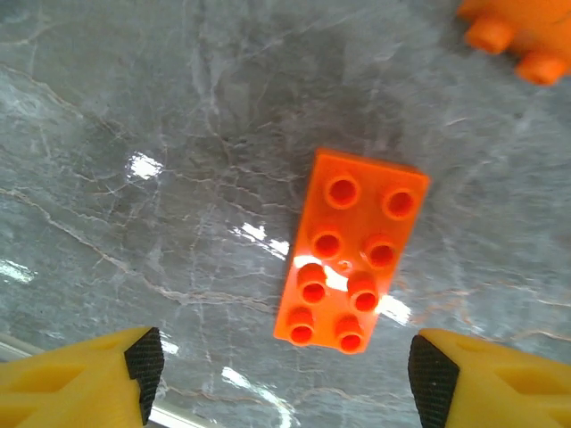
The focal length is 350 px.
Q1. What is the projected distance from the fingertips to the oblong orange brick at (351, 260) along the approach direction (cm)? Tell me briefly.
A1. That'd be 2.0cm.

Q2. What's the sideways correction so the jaws line up with the oblong orange brick at (351, 260) (cm)? Tell me briefly.
A2. Just about 1.9cm right.

